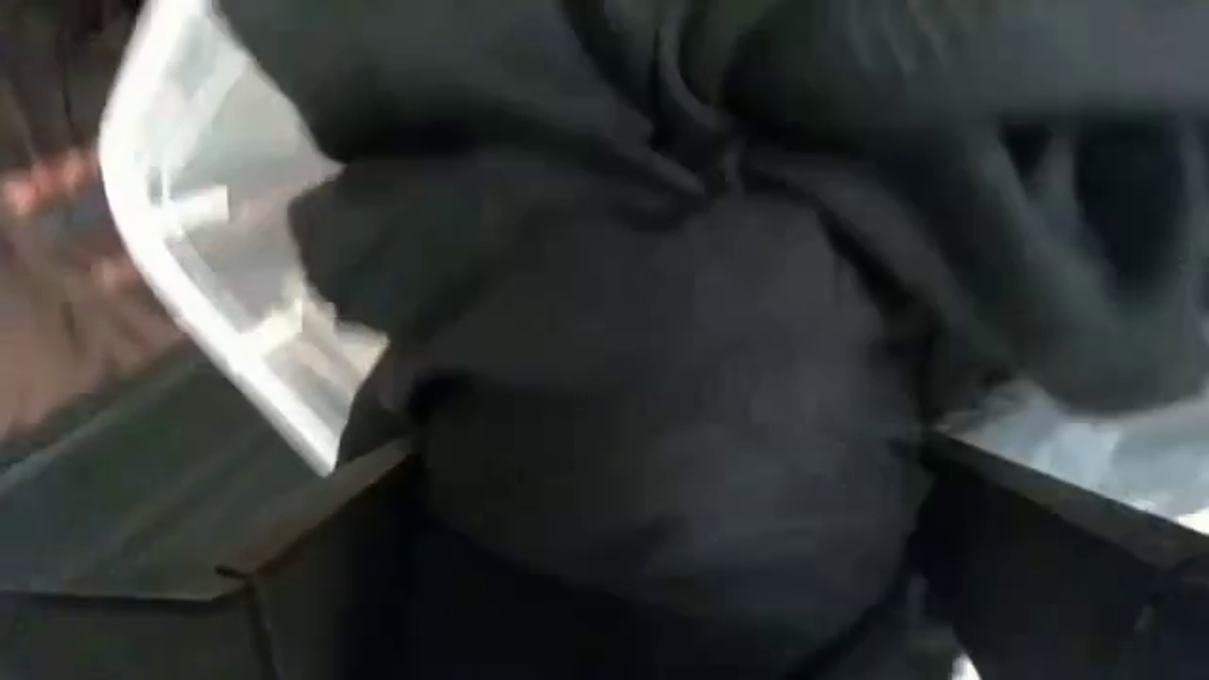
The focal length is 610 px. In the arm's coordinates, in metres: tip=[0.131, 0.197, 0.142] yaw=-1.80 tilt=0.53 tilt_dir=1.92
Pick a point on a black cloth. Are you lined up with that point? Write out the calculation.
Black cloth: at (624, 342)
Where the gripper would land: (678, 444)
Offset right in the image ≈ -0.003 m
Offset up in the image ≈ 0.031 m
Image right, in the arm's axes = (cos(yaw), sin(yaw)) = (cos(-1.80), sin(-1.80)) = (-0.227, -0.974)
Image up, in the arm's axes = (-sin(yaw), cos(yaw)) = (0.974, -0.227)
Move = offset right · image right + offset up · image up = -0.003 · (-0.227, -0.974) + 0.031 · (0.974, -0.227) = (0.031, -0.004) m
Target = tip + move = (0.131, 0.197) + (0.031, -0.004) = (0.162, 0.193) m
Length of the move = √(0.031² + (-0.004)²) = 0.031 m
Lined up (within 0.02 m)? 0.031 ≥ 0.02, so no
